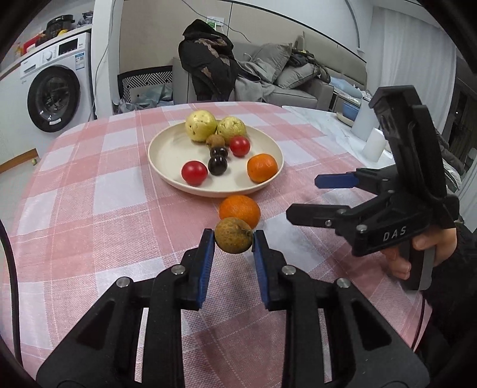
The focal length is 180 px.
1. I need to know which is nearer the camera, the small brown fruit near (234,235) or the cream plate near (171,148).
small brown fruit
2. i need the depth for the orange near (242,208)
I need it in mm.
168
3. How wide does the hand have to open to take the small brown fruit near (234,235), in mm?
25
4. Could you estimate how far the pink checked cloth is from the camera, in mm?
166
